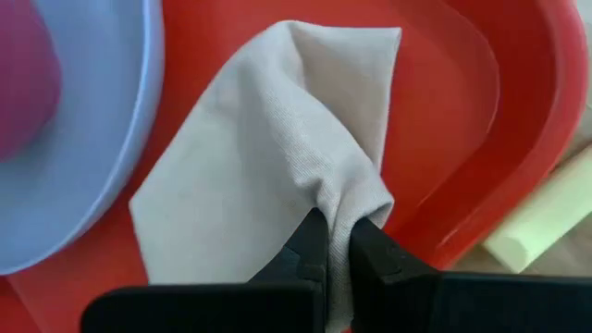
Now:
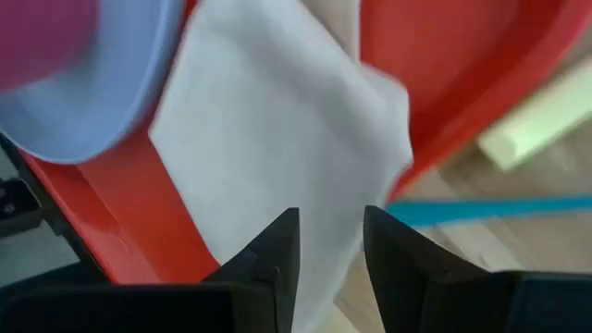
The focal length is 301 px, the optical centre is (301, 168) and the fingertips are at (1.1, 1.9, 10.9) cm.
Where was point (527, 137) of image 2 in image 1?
[533, 238]
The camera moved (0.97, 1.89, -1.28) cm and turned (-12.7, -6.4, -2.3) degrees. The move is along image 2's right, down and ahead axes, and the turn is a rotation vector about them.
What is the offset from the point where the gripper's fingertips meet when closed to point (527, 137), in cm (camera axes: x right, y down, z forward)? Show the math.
In image 1: (533, 238)
Lens distortion: small
With the camera's turn undone = (533, 238) rotated by (12.7, 6.4, 2.3) degrees = (581, 184)
Disparity in x = 581 - 527 = 54 px
Pixels from centre = 581 - 301 = 280 px
Depth = (focal length * move right - pixels from centre * move ahead) / disparity = (301 * 0.97 - 280 * (-1.28)) / 54 = (291.97 - (-358.4)) / 54 = 650.37 / 54 = 12.0 cm
Right of the camera = (x - centre x) * depth / focal length = (527 - 301) * 12.0 / 301 = 9.0 cm
Down from the camera = (y - centre y) * depth / focal length = (137 - 168) * 12.0 / 301 = -1.2 cm
From the fingertips = (right, down, depth) - fingertips = (9.0, -1.2, 12.0) - (1.1, 1.9, 10.9) = (7.9, -3.1, 1.1) cm
Between the fingers? no
